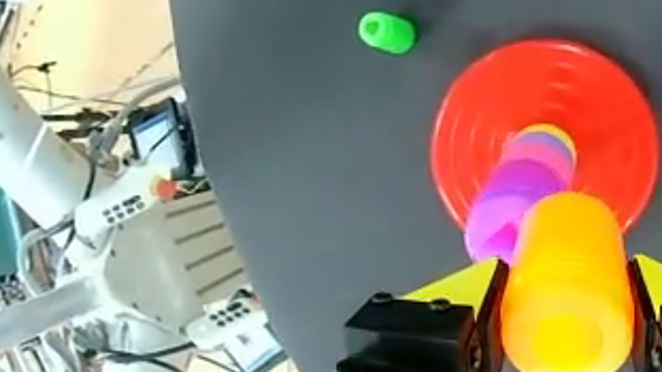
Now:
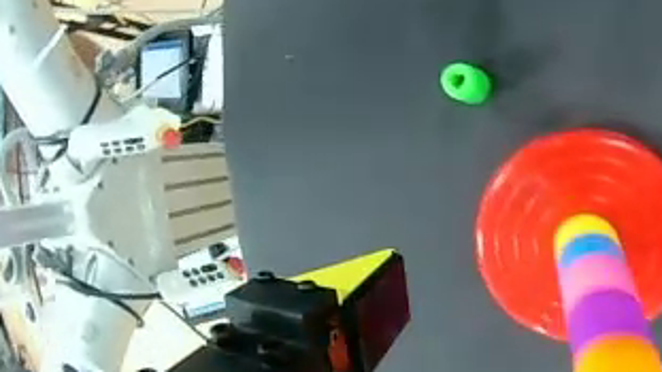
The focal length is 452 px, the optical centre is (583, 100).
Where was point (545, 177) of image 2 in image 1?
[485, 101]
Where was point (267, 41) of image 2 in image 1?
[216, 64]
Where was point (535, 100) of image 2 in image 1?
[459, 32]
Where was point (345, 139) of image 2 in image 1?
[301, 127]
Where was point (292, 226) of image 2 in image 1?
[278, 228]
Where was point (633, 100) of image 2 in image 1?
[553, 4]
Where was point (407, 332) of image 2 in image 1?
hidden
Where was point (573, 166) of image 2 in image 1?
[506, 81]
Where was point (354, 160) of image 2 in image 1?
[313, 144]
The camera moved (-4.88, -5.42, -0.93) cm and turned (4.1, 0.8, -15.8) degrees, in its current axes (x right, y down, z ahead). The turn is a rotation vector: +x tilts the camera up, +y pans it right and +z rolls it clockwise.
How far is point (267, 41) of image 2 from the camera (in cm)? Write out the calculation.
In image 1: (216, 64)
Lens distortion: too large to triangulate
Depth: about 34.5 cm
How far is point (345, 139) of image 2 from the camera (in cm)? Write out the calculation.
In image 1: (301, 127)
Lens distortion: too large to triangulate
Depth: about 34.4 cm
